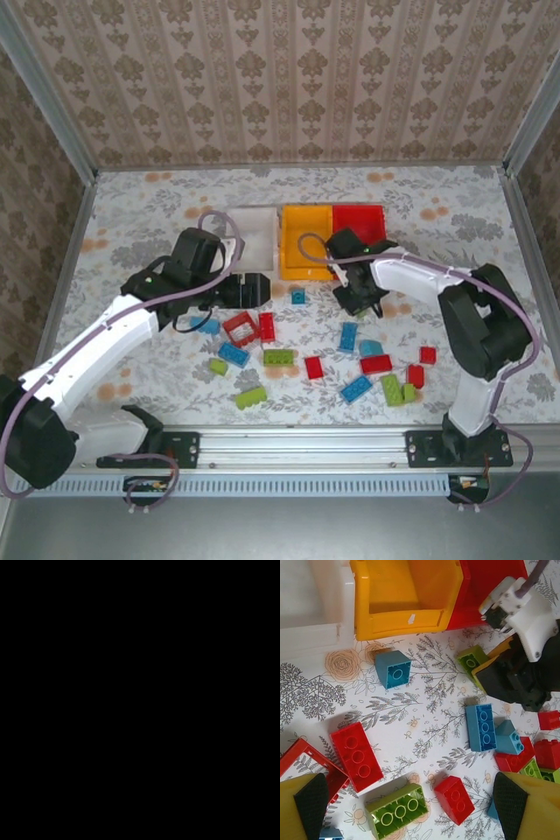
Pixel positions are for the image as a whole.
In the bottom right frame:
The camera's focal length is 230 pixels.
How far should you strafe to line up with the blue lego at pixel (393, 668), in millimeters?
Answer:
Left: 17 millimeters.
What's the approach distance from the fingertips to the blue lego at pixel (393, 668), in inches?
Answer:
About 7.0 inches.
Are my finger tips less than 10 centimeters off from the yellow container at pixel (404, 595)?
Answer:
No.
